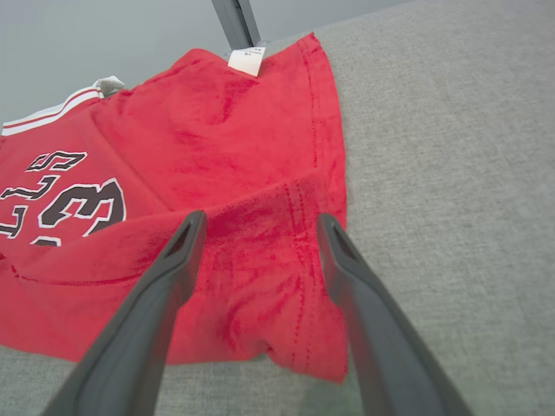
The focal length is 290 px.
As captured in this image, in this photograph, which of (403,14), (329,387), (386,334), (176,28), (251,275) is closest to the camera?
(386,334)

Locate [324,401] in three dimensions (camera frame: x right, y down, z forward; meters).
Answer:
(0.017, 0.069, 0.100)

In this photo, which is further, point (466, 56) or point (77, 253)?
point (466, 56)

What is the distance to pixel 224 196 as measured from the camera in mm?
158

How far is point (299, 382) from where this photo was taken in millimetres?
104

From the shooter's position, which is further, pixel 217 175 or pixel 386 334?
pixel 217 175

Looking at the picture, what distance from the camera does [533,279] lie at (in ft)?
0.342

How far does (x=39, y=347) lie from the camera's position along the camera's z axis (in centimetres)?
14.0

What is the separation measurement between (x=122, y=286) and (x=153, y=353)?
0.095 m

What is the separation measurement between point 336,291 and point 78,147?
9.80 inches

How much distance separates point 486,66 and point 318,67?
4.05 inches

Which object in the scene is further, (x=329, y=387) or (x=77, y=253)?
(x=77, y=253)

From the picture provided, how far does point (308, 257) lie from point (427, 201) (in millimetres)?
60

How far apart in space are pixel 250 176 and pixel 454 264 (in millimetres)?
106

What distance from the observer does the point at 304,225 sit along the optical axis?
0.136m

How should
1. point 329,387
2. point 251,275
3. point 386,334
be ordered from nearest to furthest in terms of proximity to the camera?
point 386,334 < point 329,387 < point 251,275

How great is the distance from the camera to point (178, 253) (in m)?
0.084

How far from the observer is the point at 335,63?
0.215 m

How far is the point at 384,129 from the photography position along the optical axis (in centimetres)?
16.0

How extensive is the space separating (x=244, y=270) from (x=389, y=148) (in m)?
0.099

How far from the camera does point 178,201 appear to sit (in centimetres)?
16.2

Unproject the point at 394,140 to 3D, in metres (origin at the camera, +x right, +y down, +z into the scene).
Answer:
(0.063, -0.037, 0.154)

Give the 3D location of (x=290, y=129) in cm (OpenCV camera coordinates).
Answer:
(0.8, -4.9, 17.4)
